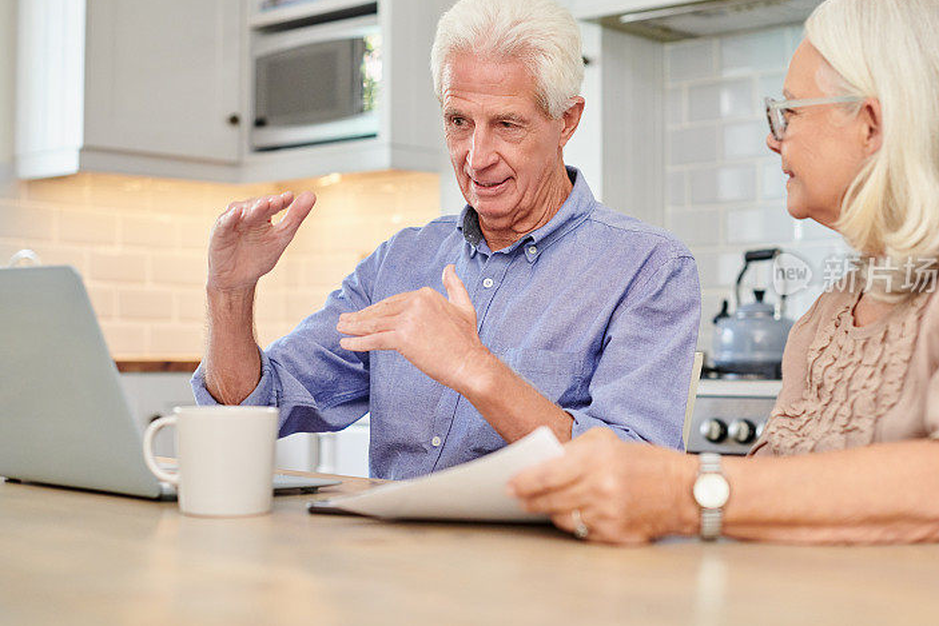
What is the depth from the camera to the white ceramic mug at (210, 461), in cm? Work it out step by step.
Edges: (144, 459), (275, 459)
Physical size parallel to the image plane ≈ 12.6 cm
Size in pixels = 275 − 144 = 131 px
Focal length ≈ 1250 px
Distance = focal length × physical size / size in pixels = 1250 × 12.6 / 131 = 120.2 cm
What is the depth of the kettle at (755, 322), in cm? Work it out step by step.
Edges: (759, 248), (747, 377)
Physical size parallel to the image plane ≈ 30.1 cm
Size in pixels = √((759 − 747)² + (377 − 248)²) = 130 px
Distance = focal length × physical size / size in pixels = 1250 × 30.1 / 130 = 289.4 cm
